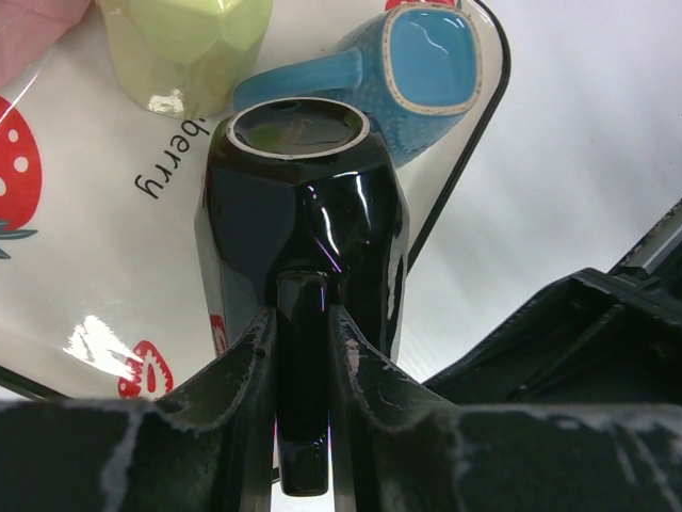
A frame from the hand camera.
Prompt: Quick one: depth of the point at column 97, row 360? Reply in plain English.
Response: It's 9.8 inches away.

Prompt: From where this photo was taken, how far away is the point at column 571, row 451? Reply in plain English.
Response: Around 1.3 inches.

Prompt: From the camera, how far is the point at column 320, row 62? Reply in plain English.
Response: 8.5 inches from the camera.

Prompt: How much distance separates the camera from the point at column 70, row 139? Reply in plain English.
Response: Maybe 9.6 inches.

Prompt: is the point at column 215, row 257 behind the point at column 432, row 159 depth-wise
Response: Nope

